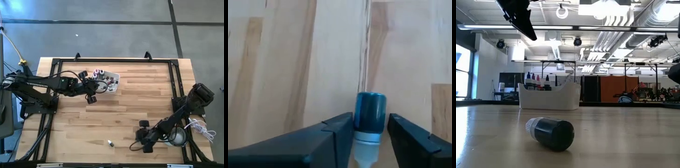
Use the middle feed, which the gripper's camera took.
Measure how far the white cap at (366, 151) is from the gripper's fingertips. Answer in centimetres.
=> About 3.2 cm.
